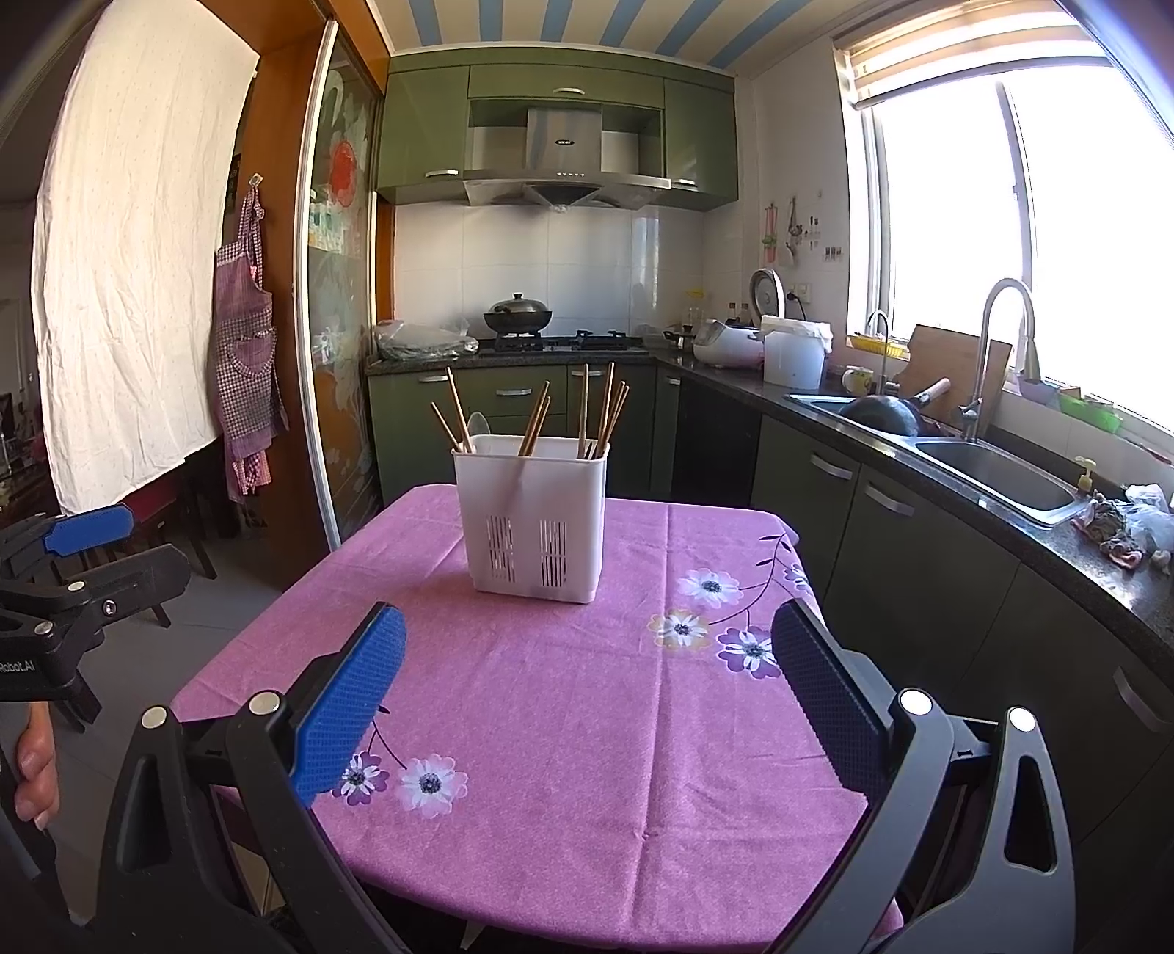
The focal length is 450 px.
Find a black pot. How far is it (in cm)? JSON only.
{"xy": [519, 316], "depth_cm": 192.1}
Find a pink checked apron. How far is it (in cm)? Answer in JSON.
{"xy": [246, 398], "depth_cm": 111.1}
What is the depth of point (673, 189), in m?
1.809
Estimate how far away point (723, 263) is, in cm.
210.9
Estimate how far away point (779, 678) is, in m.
0.348
